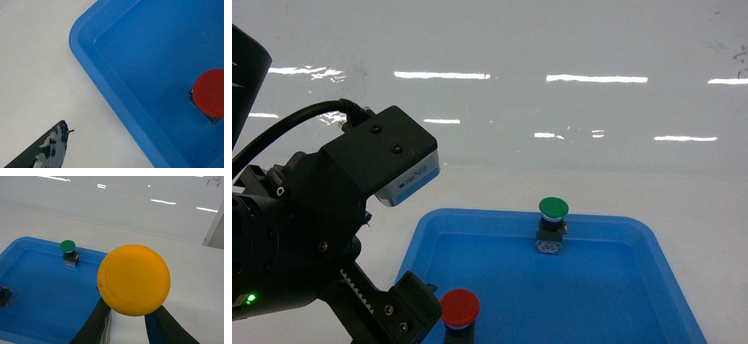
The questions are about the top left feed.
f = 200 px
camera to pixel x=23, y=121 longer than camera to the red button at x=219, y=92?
Yes
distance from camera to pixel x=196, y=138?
20.7 cm
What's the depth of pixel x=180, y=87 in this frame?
22.7 cm
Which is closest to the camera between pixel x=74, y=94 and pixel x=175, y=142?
Pixel x=175, y=142
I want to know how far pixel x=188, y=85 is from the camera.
22.4 cm
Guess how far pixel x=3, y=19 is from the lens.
38.1 cm
